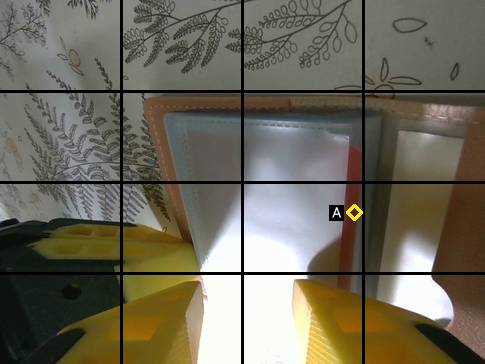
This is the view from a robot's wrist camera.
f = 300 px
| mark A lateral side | right |
